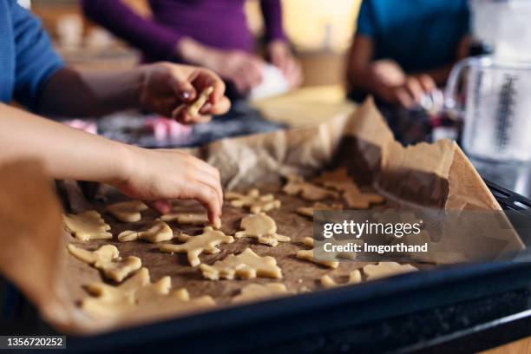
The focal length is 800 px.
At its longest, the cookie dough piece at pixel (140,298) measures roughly 4in.
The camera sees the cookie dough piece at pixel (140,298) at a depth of 22in.
